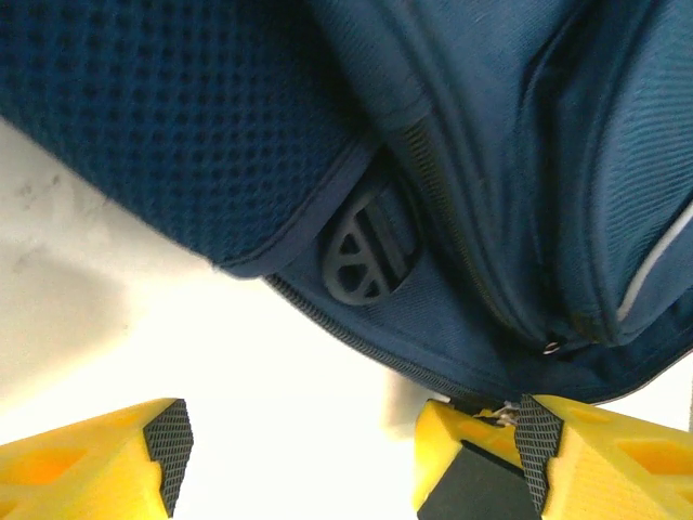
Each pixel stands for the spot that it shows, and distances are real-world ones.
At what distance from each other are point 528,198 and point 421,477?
4.34 inches

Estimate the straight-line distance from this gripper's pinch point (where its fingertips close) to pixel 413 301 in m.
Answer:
0.04

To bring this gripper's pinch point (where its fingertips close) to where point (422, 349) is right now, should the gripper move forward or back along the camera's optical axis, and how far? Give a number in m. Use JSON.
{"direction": "forward", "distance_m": 0.040}

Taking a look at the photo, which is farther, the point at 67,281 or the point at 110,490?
the point at 67,281

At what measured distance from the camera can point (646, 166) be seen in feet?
0.37

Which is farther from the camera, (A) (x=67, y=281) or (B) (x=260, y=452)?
(B) (x=260, y=452)

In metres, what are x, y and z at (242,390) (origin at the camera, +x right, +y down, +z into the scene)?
(-0.033, 0.042, 0.132)

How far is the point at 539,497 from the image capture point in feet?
0.28

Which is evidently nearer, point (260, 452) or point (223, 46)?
point (223, 46)

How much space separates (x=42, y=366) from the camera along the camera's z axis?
0.319 feet

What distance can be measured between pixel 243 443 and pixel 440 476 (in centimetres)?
7.1

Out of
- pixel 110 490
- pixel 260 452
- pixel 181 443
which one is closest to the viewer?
pixel 110 490

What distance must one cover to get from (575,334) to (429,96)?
0.411 feet

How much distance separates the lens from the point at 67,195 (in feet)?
0.30

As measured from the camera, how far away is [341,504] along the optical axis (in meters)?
0.18

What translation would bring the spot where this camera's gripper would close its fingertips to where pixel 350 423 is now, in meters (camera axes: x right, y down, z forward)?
(-0.001, 0.031, 0.074)

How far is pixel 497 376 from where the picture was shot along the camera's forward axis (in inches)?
6.30

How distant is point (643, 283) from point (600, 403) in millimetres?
70

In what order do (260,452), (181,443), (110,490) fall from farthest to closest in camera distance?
(260,452)
(181,443)
(110,490)

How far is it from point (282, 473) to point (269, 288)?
7.1 cm

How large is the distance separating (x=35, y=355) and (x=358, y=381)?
0.10 meters

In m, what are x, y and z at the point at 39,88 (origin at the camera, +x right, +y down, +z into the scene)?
(-0.046, -0.025, 0.063)

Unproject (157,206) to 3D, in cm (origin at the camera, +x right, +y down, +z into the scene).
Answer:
(-3.5, -0.9, 7.8)

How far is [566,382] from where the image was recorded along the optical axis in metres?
0.19

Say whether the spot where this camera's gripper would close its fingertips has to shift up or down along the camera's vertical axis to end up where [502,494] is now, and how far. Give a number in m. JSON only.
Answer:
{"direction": "down", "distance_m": 0.040}

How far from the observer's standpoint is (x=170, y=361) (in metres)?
0.12

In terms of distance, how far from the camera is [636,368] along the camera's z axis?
8.01 inches
